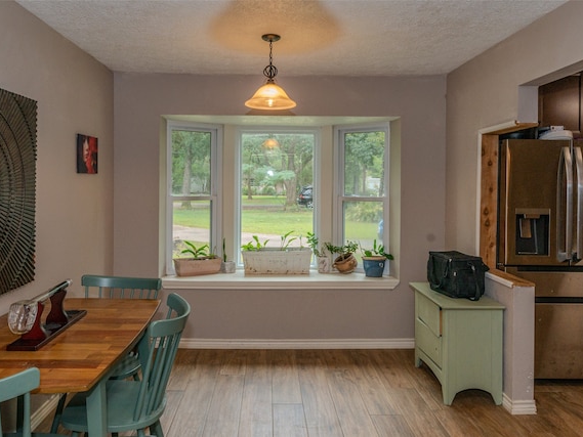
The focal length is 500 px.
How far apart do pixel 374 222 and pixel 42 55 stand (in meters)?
3.11

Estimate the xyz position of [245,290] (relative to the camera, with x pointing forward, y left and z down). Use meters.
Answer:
(4.45, 0.41, 0.63)

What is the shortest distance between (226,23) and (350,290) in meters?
2.51

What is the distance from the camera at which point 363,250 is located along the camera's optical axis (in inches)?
192

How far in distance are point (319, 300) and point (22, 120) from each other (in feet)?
9.07

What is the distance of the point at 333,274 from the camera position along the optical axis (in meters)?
4.74

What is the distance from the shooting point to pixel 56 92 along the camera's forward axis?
317cm

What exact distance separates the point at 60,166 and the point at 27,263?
0.74 m

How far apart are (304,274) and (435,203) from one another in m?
1.35

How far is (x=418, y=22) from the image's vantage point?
3001 mm

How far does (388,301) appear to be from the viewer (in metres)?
4.52

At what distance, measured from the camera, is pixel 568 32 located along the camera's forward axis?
2.70m

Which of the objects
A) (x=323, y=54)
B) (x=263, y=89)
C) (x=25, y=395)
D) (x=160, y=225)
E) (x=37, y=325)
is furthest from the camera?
(x=160, y=225)

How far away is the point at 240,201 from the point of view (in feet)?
16.3

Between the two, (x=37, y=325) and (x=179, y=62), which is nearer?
(x=37, y=325)

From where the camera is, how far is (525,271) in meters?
3.54

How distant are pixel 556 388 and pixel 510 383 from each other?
1.99 feet

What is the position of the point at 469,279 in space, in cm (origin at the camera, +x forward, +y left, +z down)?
(345, -121, 42)

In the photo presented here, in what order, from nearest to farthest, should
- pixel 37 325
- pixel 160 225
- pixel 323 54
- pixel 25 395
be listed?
pixel 25 395 < pixel 37 325 < pixel 323 54 < pixel 160 225

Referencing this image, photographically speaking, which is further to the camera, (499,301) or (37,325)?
(499,301)

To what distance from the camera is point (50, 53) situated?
3077 mm

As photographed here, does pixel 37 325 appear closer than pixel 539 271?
Yes

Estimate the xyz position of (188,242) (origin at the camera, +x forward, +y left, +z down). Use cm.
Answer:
(479, 98, 22)
